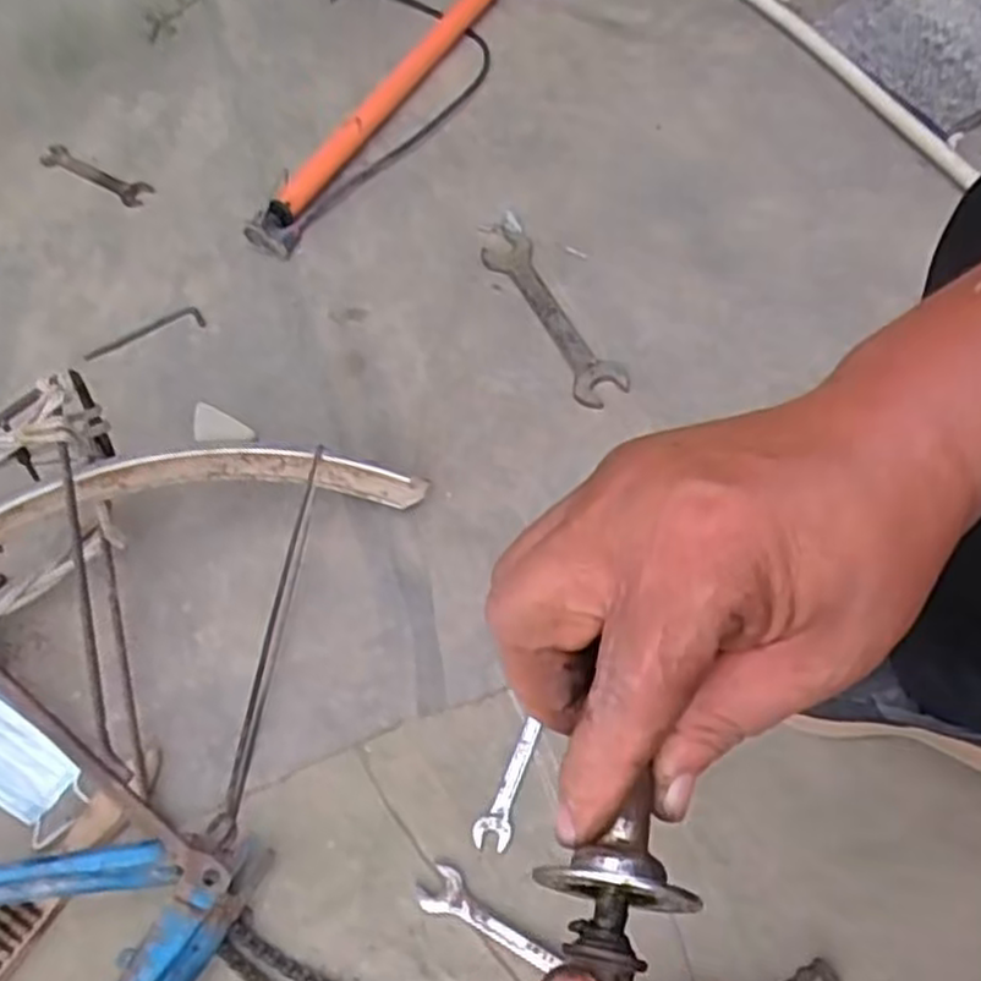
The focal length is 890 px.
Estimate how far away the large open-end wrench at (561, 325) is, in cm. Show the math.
Edge pixels: (482, 228), (603, 404)
True span across the view ≈ 24.9 cm
Apparent span = sqrt((603 - 482)^2 + (404 - 228)^2) = 214 px
Distance from the camera = focal length * true span / apparent span = 890 * 24.9 / 214 = 103.6 cm
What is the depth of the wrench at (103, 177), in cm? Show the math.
Edge pixels: (39, 157), (143, 204)
True span across the view ≈ 16.0 cm
Apparent span = sqrt((143 - 39)^2 + (204 - 157)^2) = 114 px
Distance from the camera = focal length * true span / apparent span = 890 * 16.0 / 114 = 124.9 cm
